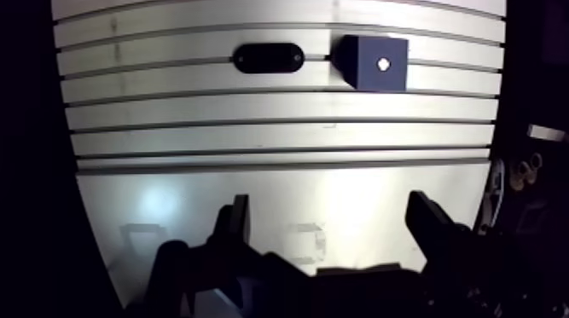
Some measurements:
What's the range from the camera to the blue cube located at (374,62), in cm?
About 41.9 centimeters.

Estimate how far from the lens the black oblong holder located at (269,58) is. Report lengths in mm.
Estimated at 460 millimeters.

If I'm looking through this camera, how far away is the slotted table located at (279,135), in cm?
About 52.5 centimeters from the camera.

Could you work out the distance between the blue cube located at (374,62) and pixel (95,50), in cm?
Looks like 43.1 centimeters.

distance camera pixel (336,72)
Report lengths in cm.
48.9 centimeters, roughly.

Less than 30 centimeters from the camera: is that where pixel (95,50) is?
No.

